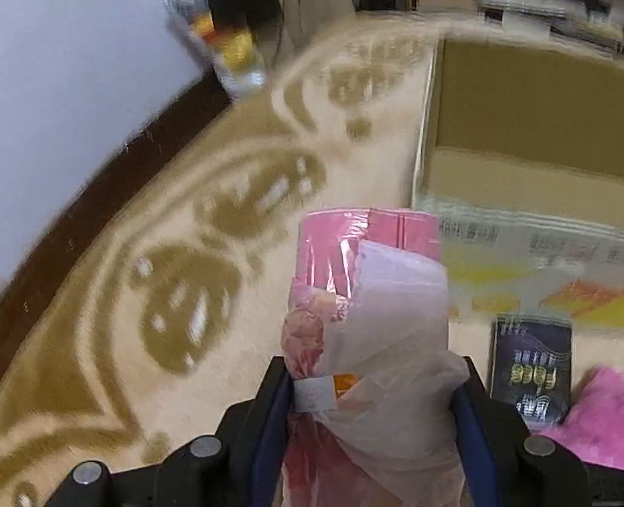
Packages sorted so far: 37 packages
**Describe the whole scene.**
A dark two-fingered gripper holds a pink and whitish plastic-wrapped package above a beige and brown patterned cloth. An open cardboard box sits to the right, with a small dark packet and something fluffy and pink in front of it. A pale wall with a dark brown strip along its base is on the left.

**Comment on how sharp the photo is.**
The photo is somewhat blurry, with smeared detail in the background and on the printed surfaces.

**Depth ordering question: the cardboard box at pixel (599, 199) in front of the pink bag at pixel (371, 427) relative to the camera?**
no

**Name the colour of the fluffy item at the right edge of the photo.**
Bright pink

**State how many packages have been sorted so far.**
So far, 37 packages have been sorted.

